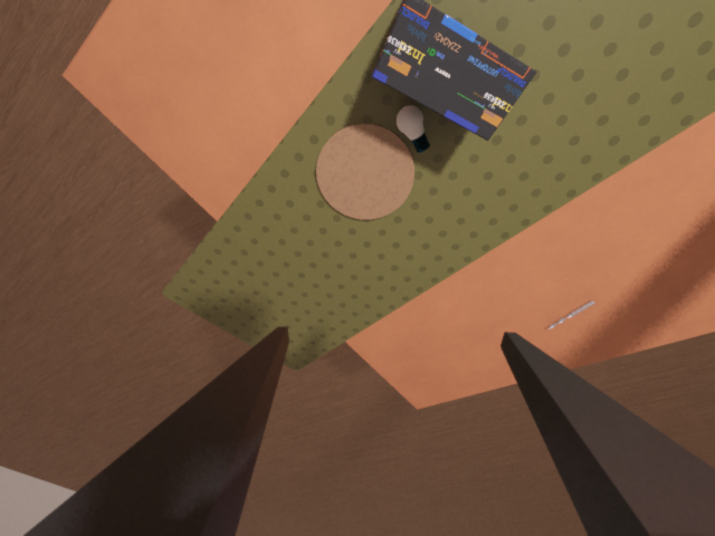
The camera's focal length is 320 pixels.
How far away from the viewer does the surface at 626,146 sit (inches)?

9.8 in

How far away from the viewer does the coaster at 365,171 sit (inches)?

10.7 in

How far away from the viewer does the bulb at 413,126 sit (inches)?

9.2 in

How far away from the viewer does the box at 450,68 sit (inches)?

7.2 in

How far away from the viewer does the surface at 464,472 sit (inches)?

85.7 in

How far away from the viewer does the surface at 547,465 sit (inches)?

78.9 in

